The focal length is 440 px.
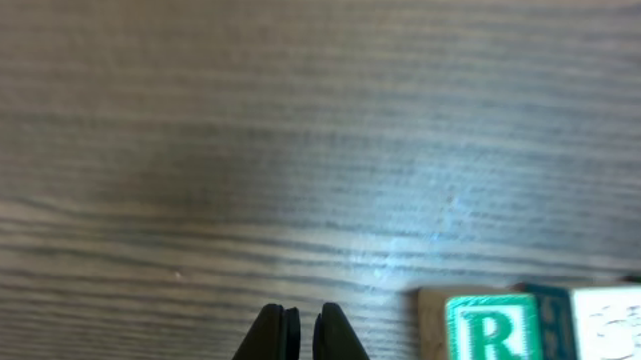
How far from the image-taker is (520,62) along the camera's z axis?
193mm

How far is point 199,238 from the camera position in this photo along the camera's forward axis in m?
0.171

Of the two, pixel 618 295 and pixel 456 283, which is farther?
pixel 456 283

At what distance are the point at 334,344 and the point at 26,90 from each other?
17.5 cm

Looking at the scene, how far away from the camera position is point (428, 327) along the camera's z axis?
163 millimetres

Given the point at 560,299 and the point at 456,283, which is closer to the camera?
the point at 560,299

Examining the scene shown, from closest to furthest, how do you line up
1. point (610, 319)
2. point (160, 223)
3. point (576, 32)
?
point (610, 319), point (160, 223), point (576, 32)

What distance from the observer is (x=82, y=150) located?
173 millimetres

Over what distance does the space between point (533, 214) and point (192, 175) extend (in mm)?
140

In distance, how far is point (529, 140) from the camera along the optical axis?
0.188 m

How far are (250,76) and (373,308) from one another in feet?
0.353

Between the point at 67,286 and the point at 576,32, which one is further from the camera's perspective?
the point at 576,32

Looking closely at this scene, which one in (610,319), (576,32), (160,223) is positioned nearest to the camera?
(610,319)

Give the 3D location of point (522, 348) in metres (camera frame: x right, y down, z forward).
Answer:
(0.065, 0.055, 0.145)

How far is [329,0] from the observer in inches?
7.50

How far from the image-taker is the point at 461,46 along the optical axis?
0.192 m

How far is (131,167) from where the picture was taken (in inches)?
6.82

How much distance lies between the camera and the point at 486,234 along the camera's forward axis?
18.1 cm

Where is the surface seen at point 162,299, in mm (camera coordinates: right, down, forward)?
(-62, 47, 167)

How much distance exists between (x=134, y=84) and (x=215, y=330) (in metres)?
0.107

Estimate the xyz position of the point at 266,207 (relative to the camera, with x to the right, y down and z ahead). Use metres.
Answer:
(-0.022, 0.011, 0.175)

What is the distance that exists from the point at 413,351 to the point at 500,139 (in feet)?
0.308

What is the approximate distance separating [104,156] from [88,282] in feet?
0.167
